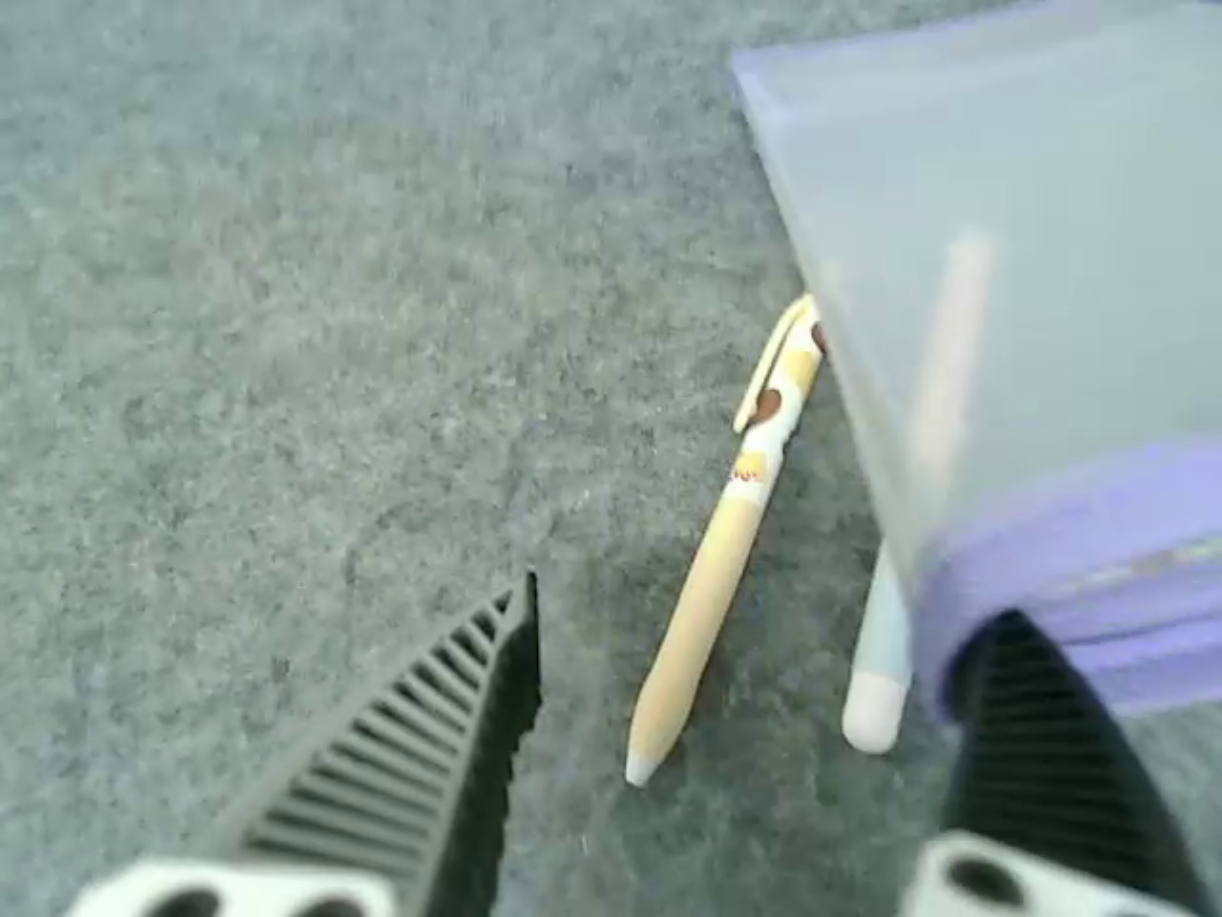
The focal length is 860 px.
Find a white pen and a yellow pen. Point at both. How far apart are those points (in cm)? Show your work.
White pen: pixel (879, 660), depth ≈ 18.7 cm
Yellow pen: pixel (722, 574), depth ≈ 20.0 cm
Offset in the image plane ≈ 3.6 cm
Depth offset = 20.0 - 18.7 = 1.3 cm
Straight-line distance = √(offset in the image plane² + depth offset²) = √(3.6² + 1.3²) = 3.8 cm
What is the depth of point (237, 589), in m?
0.212
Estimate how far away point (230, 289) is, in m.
0.257
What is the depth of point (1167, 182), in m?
0.224
